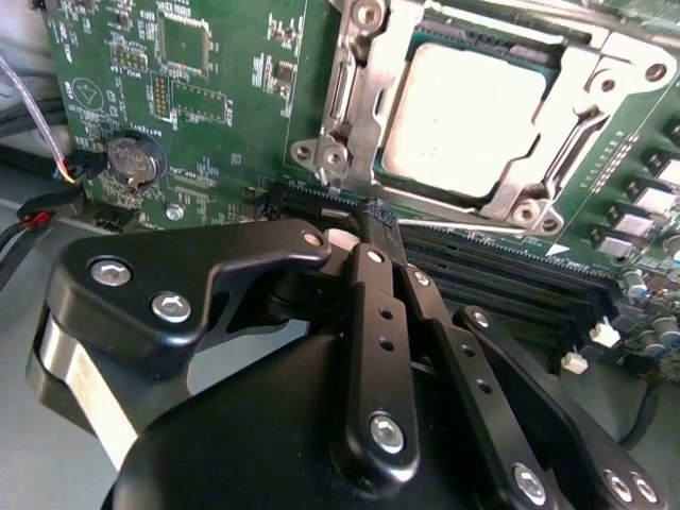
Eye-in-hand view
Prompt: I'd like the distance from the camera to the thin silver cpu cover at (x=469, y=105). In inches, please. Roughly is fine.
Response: ~5 in

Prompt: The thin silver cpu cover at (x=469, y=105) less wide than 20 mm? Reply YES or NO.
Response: NO

